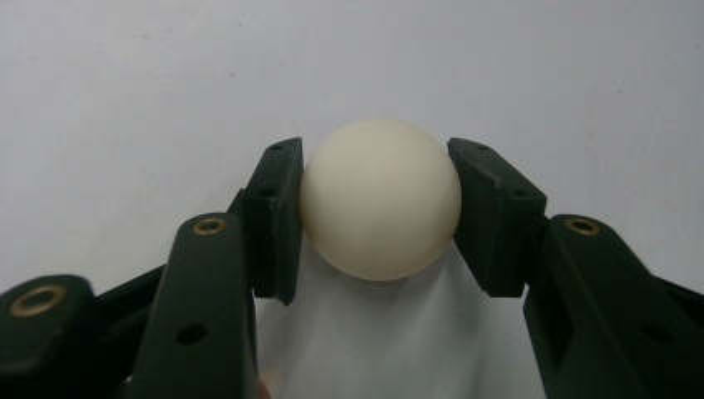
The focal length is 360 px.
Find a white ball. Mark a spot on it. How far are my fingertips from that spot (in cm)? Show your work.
Where the fingertips would meet: at (367, 183), depth ≈ 10.8 cm
White ball: at (379, 185), depth ≈ 6.6 cm
Forward = object depth - fingertip depth = 6.6 - 10.8 = -4.2 cm
Right of the fingertips ≈ 0.0 cm
Down from the fingertips ≈ 0.2 cm
Total distance = sqrt(forward^2 + right^2 + down^2) = sqrt((-4.2)^2 + 0.0^2 + 0.2^2) = 4.2 cm
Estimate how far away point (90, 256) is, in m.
0.099
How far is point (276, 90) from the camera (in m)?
0.131
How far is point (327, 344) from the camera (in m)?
0.095
